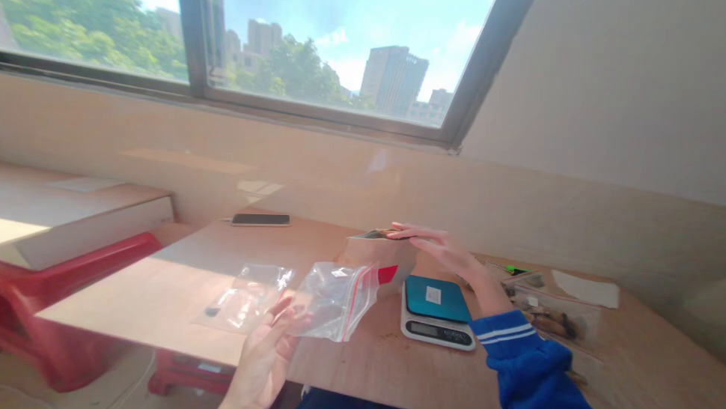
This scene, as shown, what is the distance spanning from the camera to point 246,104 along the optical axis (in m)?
0.661

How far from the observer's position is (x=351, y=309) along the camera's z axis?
0.289 m

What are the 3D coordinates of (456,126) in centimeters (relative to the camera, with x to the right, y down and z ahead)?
(24.2, -26.7, 61.2)

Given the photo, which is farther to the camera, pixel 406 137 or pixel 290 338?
pixel 406 137

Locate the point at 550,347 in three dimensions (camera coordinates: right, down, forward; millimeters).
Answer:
(189, 192, 238)

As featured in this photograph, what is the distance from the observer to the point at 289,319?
28.6 centimetres

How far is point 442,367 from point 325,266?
0.289 metres

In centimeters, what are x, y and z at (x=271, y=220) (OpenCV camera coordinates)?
(-28.3, 6.5, 75.3)

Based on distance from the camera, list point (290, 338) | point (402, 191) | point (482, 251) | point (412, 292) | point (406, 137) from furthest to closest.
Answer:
point (402, 191)
point (482, 251)
point (406, 137)
point (412, 292)
point (290, 338)

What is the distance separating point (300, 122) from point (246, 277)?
0.527m

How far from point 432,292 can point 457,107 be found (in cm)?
58.5

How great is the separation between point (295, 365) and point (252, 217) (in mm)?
525

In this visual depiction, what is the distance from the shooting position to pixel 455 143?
0.625 m

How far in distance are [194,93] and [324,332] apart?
83.3cm

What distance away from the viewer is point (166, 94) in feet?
2.220

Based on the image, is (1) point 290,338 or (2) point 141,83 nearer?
(1) point 290,338

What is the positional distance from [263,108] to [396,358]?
2.628 ft

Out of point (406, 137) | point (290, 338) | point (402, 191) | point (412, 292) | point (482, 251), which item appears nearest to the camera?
point (290, 338)

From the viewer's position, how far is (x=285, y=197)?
3.036 feet

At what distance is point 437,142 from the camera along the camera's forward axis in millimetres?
631

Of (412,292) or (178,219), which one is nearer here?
(412,292)

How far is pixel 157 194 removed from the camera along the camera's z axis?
812mm

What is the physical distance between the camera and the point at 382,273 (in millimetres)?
424
